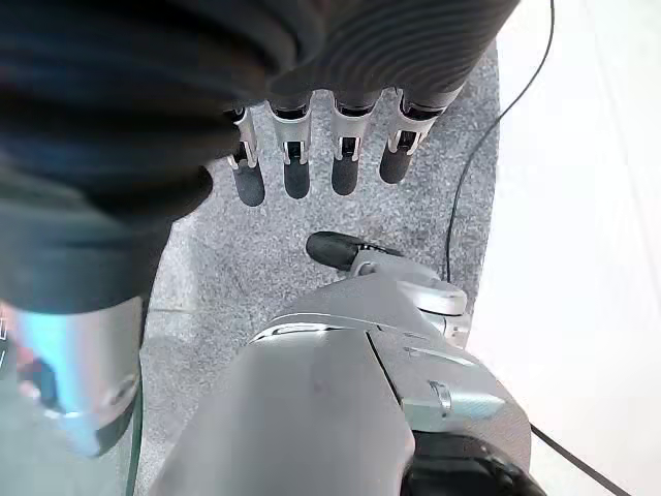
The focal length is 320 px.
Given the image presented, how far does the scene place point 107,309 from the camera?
0.060 meters

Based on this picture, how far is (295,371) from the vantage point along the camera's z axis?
0.396 feet

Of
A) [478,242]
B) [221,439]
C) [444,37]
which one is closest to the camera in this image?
[444,37]

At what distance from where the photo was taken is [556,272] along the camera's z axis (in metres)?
0.700

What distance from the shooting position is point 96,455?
0.082m

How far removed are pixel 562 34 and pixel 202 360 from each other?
3.405ft

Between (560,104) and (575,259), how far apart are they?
12.70 inches

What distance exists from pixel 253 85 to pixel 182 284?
73.1 centimetres

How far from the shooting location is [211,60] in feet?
0.165

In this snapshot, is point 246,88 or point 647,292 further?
point 647,292

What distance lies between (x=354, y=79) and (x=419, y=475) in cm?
10.2

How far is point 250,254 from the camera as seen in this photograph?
0.711 metres

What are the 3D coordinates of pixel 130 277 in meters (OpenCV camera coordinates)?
(-0.035, 0.002, 0.061)

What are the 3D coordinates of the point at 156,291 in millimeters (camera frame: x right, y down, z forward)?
(-361, 60, 736)

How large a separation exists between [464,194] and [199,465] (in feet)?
2.326

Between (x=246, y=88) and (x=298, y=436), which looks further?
(x=298, y=436)

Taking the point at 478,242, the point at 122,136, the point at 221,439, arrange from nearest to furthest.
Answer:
the point at 122,136
the point at 221,439
the point at 478,242

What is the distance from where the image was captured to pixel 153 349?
0.750 m

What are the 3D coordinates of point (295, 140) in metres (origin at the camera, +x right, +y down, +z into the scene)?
(-0.009, -0.056, 0.146)

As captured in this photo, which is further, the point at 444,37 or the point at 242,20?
the point at 444,37

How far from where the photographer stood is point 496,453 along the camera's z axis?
3.58 inches

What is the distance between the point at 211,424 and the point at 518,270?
0.757 meters

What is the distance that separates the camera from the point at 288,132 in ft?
0.461
